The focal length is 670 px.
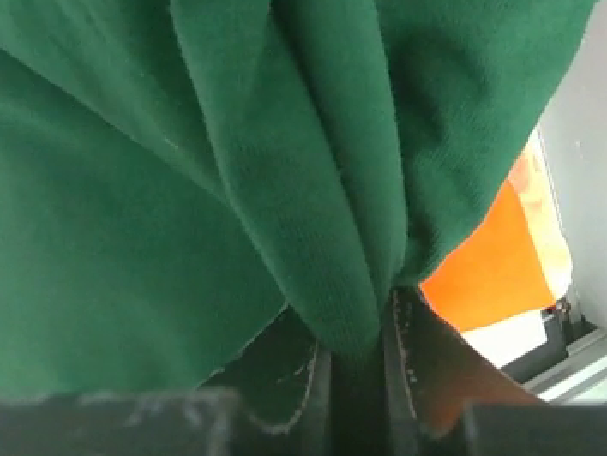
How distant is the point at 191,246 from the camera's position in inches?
6.24

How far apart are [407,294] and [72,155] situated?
0.296 feet

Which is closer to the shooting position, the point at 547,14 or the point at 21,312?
the point at 547,14

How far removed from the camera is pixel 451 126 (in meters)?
0.127

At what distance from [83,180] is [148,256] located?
24 millimetres

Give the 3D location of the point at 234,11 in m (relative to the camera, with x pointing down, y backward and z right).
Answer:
(-0.033, -0.100, -0.010)

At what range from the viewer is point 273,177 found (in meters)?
0.100

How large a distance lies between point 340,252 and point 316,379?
0.92 inches

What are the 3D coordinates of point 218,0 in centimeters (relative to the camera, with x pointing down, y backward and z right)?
(-3.4, -9.9, -1.3)

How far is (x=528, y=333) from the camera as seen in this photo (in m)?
0.482

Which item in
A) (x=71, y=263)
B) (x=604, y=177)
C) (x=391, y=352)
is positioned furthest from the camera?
(x=604, y=177)

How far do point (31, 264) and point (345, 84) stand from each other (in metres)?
0.110

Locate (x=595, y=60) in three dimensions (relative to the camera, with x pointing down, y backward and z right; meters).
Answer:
(-0.093, -0.355, 0.163)

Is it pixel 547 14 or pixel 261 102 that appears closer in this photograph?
pixel 261 102

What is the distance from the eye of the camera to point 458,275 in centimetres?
27.0

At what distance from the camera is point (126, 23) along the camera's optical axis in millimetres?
116

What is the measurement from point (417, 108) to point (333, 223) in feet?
0.130

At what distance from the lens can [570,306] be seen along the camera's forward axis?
0.504 m

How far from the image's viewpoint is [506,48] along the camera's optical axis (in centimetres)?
12.4

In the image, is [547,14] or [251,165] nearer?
[251,165]

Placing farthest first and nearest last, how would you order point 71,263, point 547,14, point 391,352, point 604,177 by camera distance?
point 604,177 → point 71,263 → point 547,14 → point 391,352

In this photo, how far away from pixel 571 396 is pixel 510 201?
279 millimetres

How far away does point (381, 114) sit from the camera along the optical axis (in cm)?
10.6
